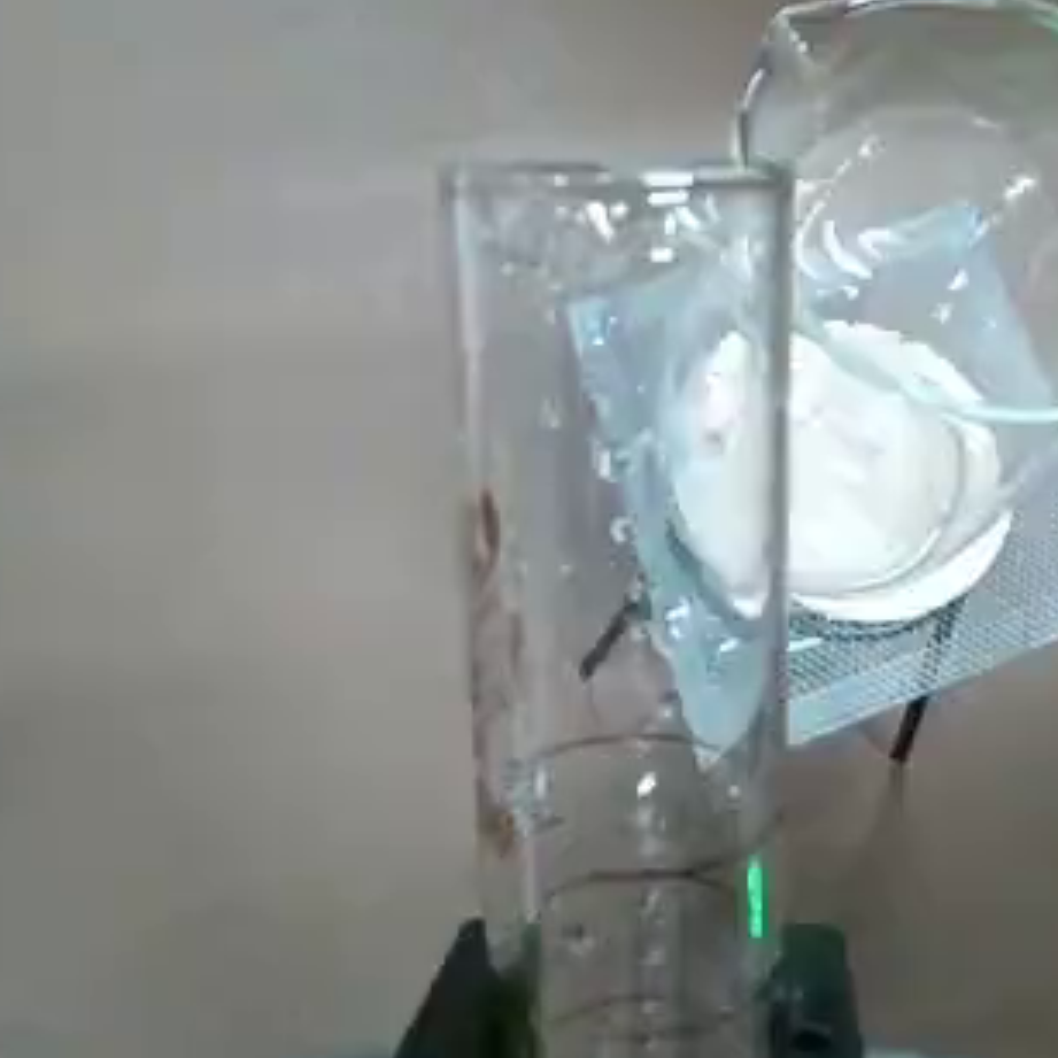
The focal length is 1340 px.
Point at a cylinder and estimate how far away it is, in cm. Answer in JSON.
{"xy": [618, 294], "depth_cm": 11.4}
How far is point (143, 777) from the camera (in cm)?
41.3
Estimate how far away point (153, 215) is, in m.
0.482
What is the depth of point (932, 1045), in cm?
42.5
